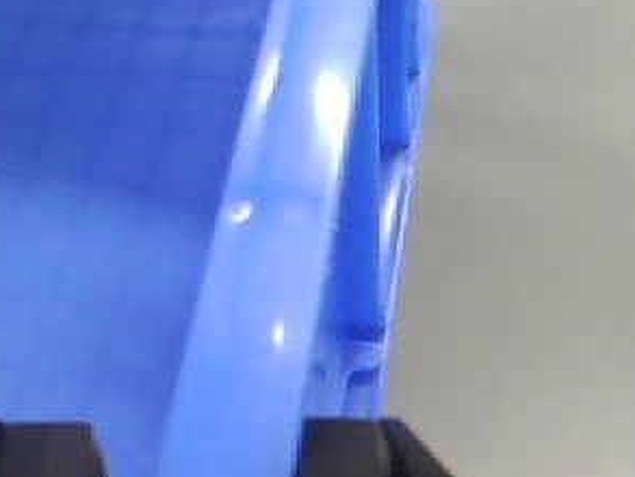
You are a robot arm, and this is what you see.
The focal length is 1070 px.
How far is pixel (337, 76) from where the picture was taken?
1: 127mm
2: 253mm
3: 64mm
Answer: 1: 127mm
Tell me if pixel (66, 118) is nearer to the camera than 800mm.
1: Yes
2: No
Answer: 1: Yes
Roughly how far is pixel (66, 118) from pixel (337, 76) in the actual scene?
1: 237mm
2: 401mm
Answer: 1: 237mm
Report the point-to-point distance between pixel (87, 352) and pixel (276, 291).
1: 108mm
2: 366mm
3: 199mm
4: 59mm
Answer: 3: 199mm
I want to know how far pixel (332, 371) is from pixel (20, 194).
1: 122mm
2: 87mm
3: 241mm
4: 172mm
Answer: 1: 122mm
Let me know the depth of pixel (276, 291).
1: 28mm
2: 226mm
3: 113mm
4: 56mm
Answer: 3: 113mm
